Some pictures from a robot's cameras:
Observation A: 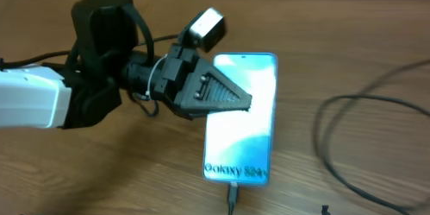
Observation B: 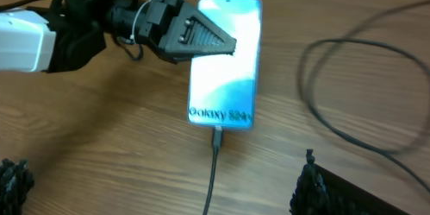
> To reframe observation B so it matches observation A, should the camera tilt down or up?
up
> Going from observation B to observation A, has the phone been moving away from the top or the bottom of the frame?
the top
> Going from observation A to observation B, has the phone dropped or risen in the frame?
risen
